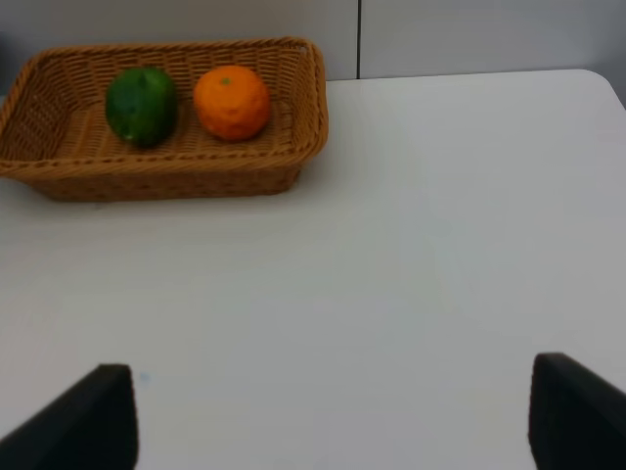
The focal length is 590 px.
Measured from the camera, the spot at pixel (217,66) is 62 centimetres away.
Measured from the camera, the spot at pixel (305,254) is 50 centimetres away.
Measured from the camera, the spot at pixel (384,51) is 66 centimetres away.
